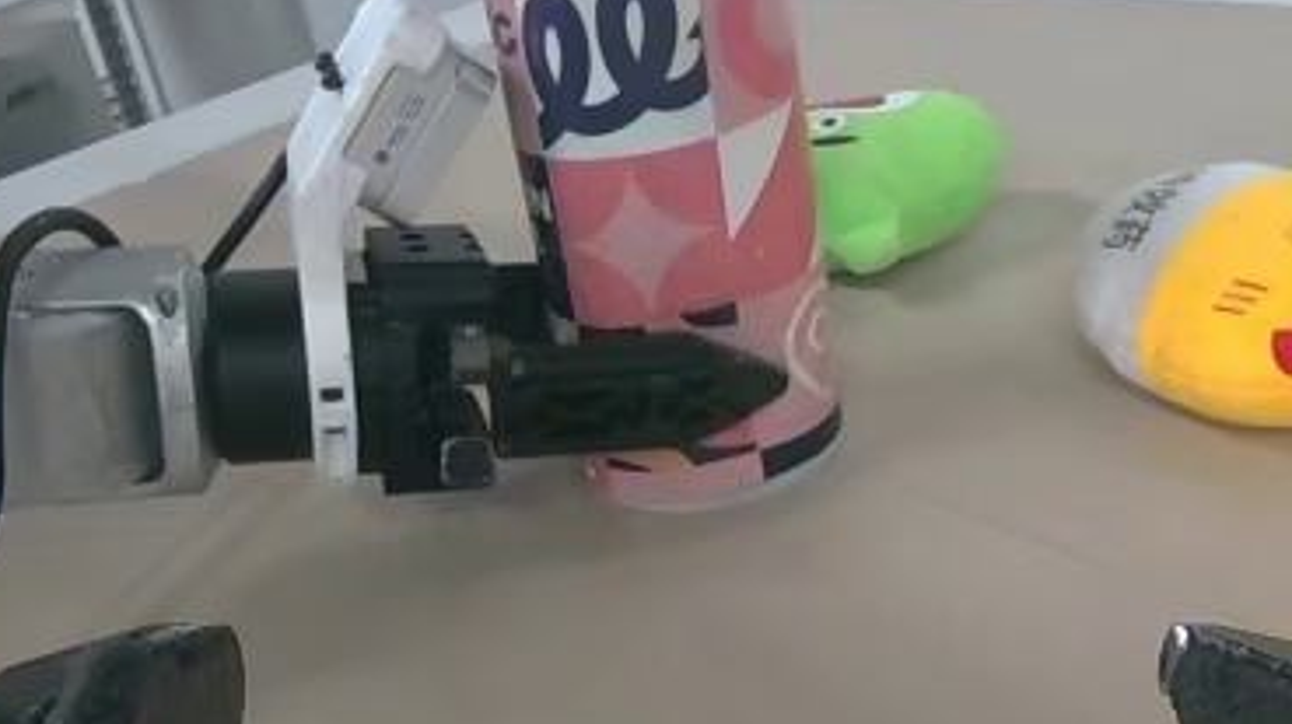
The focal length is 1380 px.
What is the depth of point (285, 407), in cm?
31.7
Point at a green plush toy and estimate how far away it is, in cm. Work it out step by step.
Location: (912, 169)
Opposite edges: (902, 92), (918, 252)
Apparent size = √((918 − 902)² + (252 − 92)²) = 161 px
Real size ≈ 5.2 cm
Depth = focal length × real size / apparent size = 1380 × 5.2 / 161 = 44.6 cm
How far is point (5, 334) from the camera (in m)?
0.289
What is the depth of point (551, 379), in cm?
31.3
